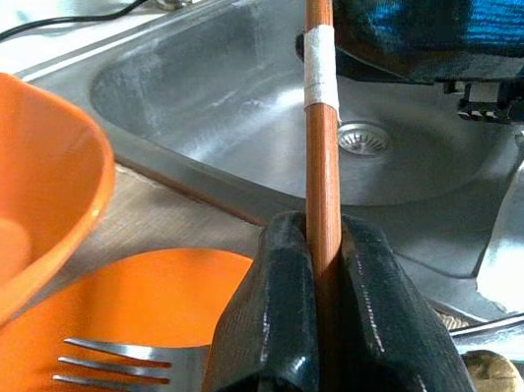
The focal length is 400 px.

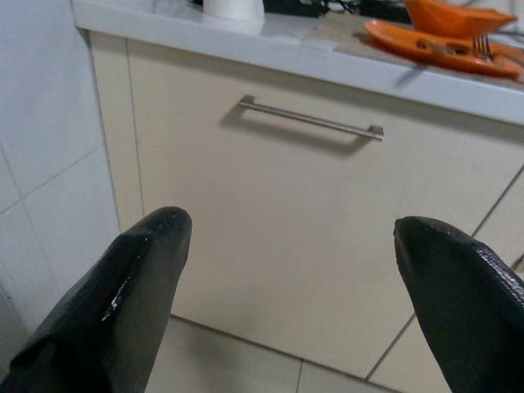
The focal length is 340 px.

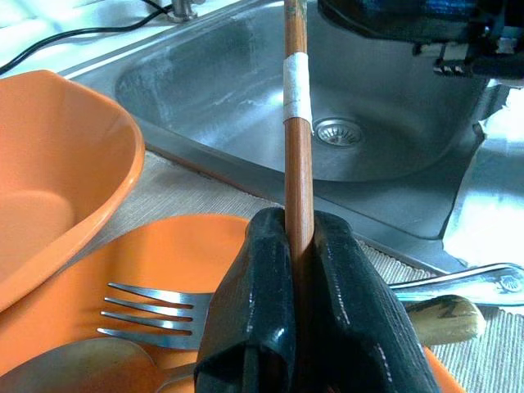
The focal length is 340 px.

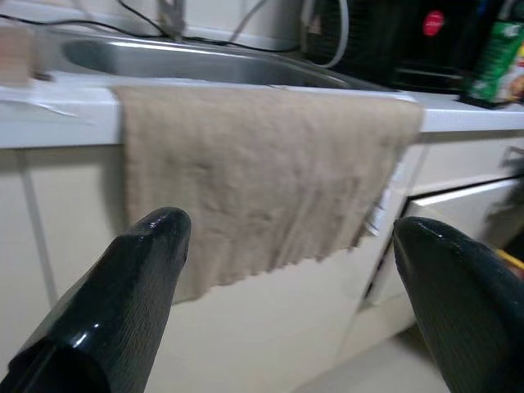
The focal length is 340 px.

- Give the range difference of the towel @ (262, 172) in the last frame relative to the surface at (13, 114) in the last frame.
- Around 0.130 m.
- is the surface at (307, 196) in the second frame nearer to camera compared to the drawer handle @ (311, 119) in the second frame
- No.
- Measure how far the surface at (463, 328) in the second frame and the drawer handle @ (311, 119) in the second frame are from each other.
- Around 0.387 m.
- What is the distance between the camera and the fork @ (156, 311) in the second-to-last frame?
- Around 0.143 m.
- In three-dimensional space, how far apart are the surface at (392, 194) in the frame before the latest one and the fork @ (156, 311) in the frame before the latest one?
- Around 0.150 m.
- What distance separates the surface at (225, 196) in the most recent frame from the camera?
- Around 0.347 m.
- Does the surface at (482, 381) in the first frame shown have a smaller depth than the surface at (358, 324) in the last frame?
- Yes.
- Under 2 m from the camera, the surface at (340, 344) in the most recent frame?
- Yes.
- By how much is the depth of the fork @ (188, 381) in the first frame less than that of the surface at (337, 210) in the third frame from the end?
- 0.390 m.
